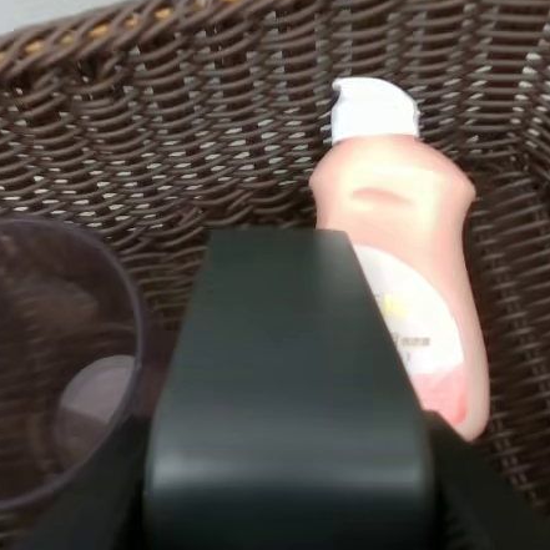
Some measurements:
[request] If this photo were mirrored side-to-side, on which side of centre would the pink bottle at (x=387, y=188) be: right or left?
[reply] left
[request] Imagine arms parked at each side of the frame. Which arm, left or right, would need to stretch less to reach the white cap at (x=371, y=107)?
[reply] right
